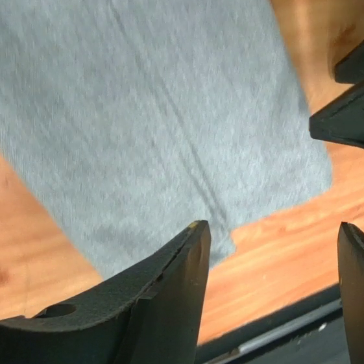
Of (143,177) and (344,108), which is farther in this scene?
(143,177)

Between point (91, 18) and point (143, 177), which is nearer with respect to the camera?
point (91, 18)

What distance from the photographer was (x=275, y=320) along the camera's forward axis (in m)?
0.34

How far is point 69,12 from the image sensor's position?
22.8 centimetres

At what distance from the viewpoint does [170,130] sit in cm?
26.1

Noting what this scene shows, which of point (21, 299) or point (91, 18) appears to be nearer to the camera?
point (91, 18)

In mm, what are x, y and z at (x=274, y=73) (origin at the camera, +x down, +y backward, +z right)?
(-70, -262, 59)

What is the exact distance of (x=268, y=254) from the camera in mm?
315

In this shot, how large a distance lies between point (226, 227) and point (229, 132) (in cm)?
6.8

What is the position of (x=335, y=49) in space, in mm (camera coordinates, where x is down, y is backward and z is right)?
(-89, -268, 102)

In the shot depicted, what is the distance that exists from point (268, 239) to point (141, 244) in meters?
0.09

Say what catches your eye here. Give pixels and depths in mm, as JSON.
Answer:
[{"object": "grey cloth", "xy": [118, 89], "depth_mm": 245}]

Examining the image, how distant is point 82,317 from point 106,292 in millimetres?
18

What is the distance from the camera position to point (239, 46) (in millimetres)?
251

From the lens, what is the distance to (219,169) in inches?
10.99

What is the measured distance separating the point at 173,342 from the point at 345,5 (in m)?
0.24

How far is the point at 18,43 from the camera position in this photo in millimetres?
227

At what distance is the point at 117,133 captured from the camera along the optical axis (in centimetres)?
25.4
